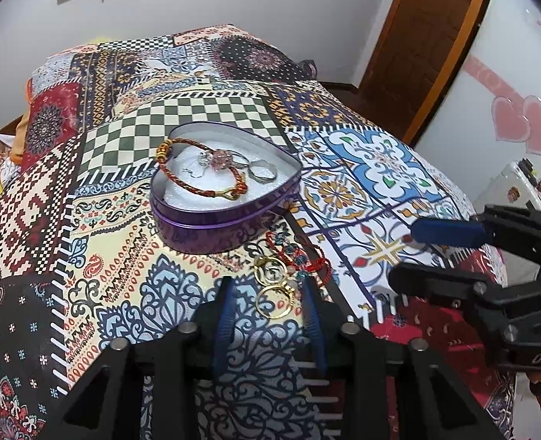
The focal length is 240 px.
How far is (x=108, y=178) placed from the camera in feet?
0.521

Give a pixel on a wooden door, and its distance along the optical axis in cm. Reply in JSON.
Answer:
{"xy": [422, 52], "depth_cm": 110.6}

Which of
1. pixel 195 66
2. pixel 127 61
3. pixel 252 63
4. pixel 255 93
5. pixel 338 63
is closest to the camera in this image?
pixel 255 93

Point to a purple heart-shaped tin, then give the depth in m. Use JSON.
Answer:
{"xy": [209, 223], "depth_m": 0.116}

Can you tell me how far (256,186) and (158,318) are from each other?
9.9 centimetres

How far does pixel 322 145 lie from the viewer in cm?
23.8

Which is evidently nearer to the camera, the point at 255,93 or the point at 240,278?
the point at 240,278

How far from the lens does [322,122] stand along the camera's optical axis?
27.4 centimetres

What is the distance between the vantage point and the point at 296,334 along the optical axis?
0.356 feet

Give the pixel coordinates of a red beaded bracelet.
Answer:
(300,261)

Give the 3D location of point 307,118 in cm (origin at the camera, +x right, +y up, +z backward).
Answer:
(4.6, 12.9, -27.5)

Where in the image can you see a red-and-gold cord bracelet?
(193, 185)

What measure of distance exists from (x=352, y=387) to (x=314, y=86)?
25.14 inches

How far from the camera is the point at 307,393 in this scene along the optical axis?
87mm

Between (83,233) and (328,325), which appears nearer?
(328,325)

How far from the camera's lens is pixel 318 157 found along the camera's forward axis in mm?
220

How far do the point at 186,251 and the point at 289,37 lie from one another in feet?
5.693

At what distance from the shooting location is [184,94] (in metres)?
0.230

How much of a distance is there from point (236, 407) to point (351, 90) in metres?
2.382

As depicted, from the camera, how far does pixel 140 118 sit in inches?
7.50

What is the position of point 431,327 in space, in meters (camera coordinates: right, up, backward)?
(0.092, -0.061, -0.100)
